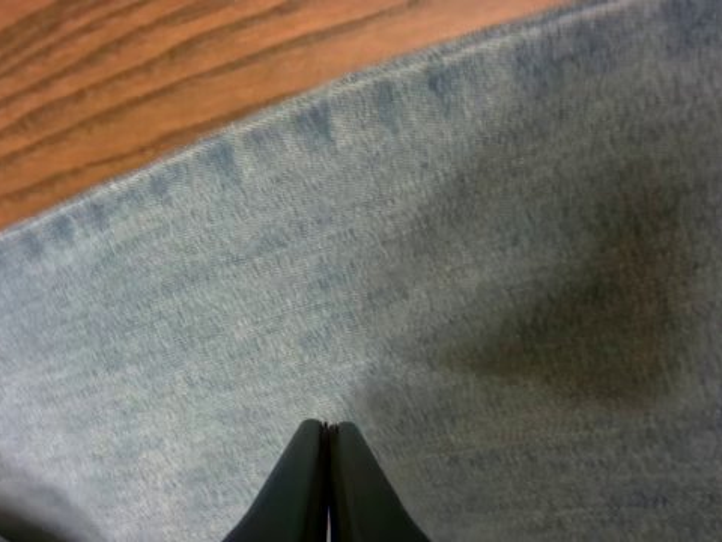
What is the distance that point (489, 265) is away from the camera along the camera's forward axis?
10.9cm

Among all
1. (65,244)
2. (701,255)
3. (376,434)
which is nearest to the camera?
(701,255)

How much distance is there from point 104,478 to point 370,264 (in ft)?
0.381

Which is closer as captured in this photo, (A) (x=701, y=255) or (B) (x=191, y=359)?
(A) (x=701, y=255)

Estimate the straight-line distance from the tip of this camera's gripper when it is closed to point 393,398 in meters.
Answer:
0.029

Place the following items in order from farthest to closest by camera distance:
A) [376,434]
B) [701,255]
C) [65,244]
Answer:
[65,244], [376,434], [701,255]

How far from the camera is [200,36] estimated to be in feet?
0.392

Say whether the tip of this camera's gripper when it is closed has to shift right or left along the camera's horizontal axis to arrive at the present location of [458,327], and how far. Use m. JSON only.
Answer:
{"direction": "right", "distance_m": 0.029}

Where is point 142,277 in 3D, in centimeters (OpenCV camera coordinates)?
(-6.3, 0.2, 13.6)

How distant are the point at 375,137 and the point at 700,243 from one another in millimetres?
68

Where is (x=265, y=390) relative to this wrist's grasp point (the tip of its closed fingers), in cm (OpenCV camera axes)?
(-1.9, -0.2, 3.5)

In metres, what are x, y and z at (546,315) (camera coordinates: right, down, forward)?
(0.039, 0.009, 0.107)

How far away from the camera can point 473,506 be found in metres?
0.118

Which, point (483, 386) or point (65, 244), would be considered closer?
point (483, 386)

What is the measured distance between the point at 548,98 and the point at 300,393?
9.0 cm

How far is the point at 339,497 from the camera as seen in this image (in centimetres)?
6.5

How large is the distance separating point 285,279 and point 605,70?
0.082 metres

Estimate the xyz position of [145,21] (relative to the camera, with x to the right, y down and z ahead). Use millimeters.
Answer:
(-57, -65, 123)

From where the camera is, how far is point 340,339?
12.1 centimetres

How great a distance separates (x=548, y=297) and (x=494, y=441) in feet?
0.118

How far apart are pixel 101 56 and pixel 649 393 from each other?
15.7 cm

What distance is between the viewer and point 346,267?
0.118m

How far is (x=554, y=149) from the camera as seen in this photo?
0.332 feet

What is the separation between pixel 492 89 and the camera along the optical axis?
0.337ft

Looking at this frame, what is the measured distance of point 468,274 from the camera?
0.110 meters

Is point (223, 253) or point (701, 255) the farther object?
point (223, 253)

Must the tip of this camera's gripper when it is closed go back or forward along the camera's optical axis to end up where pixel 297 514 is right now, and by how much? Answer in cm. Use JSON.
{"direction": "back", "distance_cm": 3.5}
